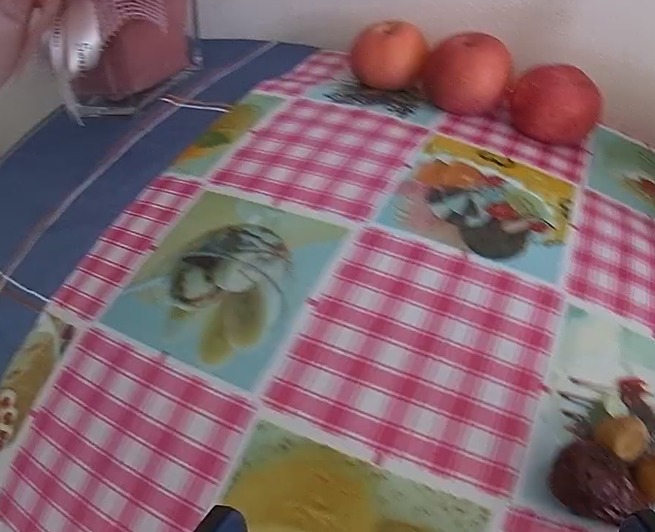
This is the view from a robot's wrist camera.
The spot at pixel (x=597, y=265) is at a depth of 24 cm.
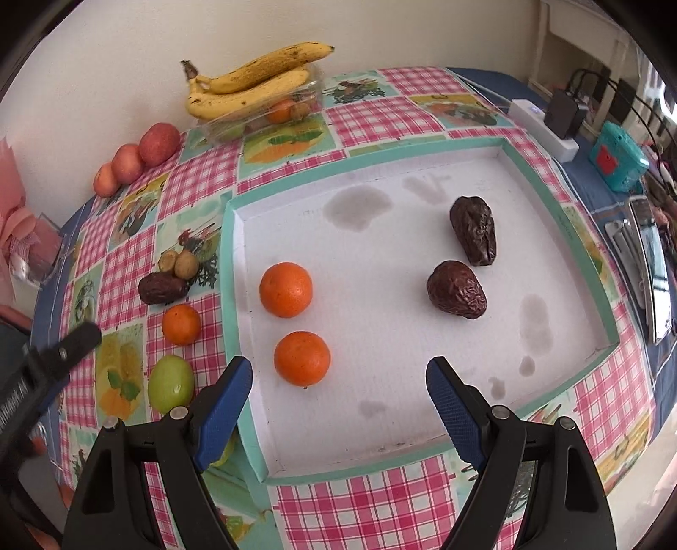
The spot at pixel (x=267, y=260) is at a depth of 22 cm.
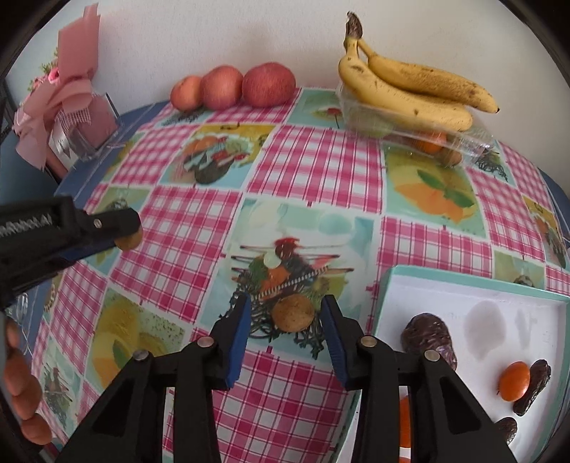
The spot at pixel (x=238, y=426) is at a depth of 11 cm.
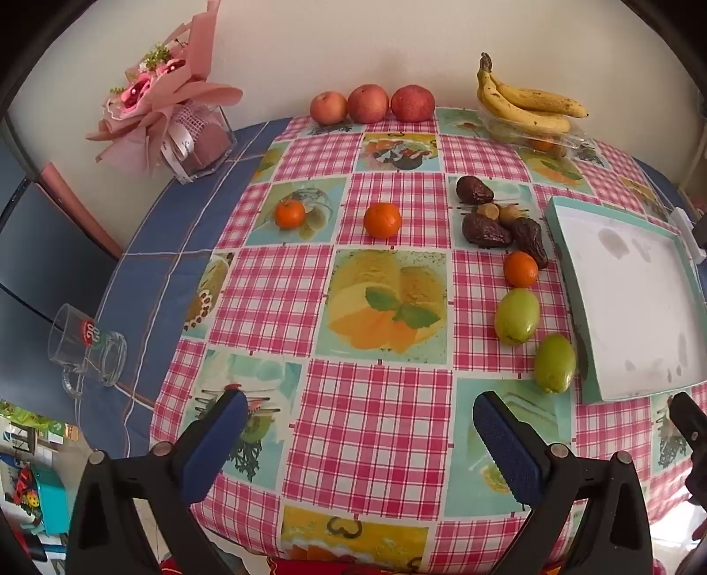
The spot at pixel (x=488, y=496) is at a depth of 16 cm.
